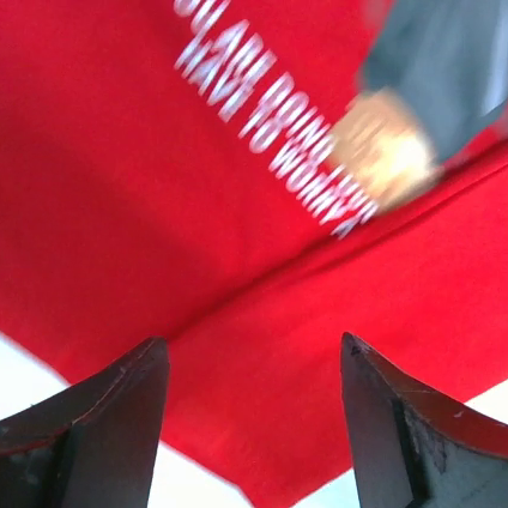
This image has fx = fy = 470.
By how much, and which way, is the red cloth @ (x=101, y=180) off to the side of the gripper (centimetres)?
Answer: 5.8 to the left
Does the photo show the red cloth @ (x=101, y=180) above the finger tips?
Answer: yes
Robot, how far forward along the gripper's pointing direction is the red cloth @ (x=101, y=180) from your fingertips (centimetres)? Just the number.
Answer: 6.3
